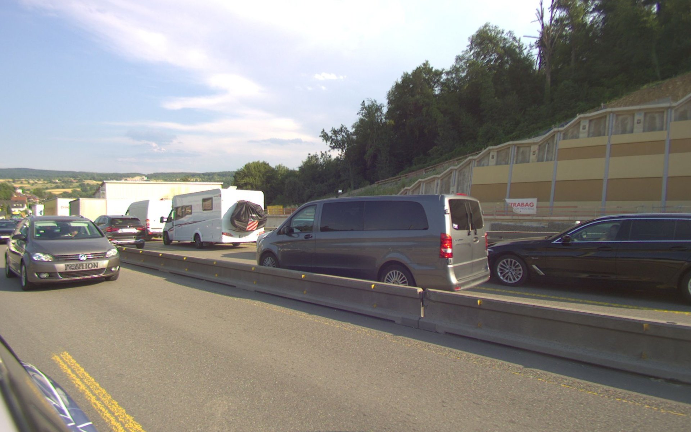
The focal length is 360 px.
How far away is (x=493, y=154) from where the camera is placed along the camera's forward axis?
47.8 meters

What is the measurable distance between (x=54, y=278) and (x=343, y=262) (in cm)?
673

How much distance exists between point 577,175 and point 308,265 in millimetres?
43933

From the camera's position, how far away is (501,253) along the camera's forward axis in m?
5.62

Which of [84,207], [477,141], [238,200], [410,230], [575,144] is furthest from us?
[477,141]

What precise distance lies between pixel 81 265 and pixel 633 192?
47.4 meters

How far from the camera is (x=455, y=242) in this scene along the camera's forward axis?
17.6ft

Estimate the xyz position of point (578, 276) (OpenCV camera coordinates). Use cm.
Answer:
(443, 111, 667)

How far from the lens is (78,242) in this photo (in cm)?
857

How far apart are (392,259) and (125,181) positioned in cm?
8195

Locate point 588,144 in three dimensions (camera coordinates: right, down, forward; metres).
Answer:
(28.27, -7.75, 40.95)

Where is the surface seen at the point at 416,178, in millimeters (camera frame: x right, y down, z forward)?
(12782, -5966, 59705)

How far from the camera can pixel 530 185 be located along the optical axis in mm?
44109

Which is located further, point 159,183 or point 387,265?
point 159,183

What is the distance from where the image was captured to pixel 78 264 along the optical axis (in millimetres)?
8326

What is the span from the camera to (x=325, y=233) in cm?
712

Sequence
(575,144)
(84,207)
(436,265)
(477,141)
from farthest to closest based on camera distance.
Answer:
(477,141) > (575,144) > (84,207) > (436,265)

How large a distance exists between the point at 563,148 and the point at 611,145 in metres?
4.54

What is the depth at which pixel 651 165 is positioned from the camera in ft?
122

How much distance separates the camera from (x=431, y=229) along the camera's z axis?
18.5ft

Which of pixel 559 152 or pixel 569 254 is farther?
pixel 559 152

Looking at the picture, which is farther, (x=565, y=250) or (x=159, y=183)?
(x=159, y=183)

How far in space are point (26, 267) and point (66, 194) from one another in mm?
42859
